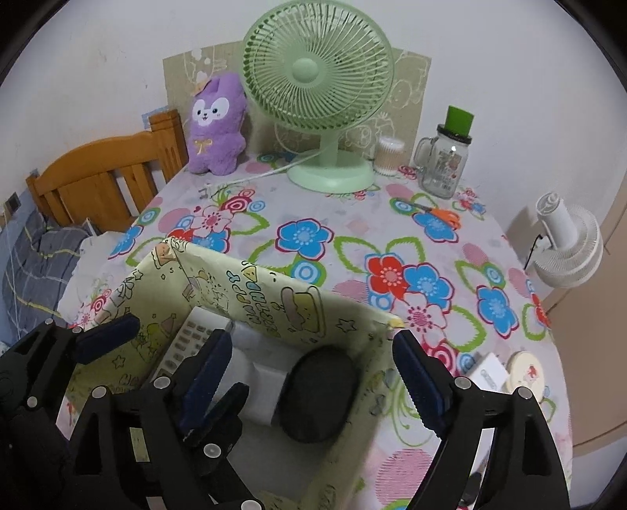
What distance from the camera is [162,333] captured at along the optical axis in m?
0.185

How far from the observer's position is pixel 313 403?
141mm

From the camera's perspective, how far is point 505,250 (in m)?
0.331

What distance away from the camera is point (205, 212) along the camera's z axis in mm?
360

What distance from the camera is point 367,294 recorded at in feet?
0.871

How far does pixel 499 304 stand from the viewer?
0.840 ft

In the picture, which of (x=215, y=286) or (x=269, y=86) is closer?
(x=215, y=286)

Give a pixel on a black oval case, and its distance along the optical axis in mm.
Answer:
[319, 394], 144 mm

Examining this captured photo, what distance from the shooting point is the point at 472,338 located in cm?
22.5

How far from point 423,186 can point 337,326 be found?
0.400 m

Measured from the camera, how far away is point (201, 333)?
0.644 feet

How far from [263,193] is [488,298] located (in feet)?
1.274

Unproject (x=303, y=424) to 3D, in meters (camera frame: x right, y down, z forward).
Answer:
(-0.005, 0.101, 0.133)

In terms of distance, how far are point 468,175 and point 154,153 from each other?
81.7cm

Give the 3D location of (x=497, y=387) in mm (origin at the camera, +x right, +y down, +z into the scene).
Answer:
(183, 116, 163)

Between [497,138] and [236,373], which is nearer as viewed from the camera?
[236,373]

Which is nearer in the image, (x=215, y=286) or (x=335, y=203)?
(x=215, y=286)

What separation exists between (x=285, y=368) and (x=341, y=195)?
0.304 m
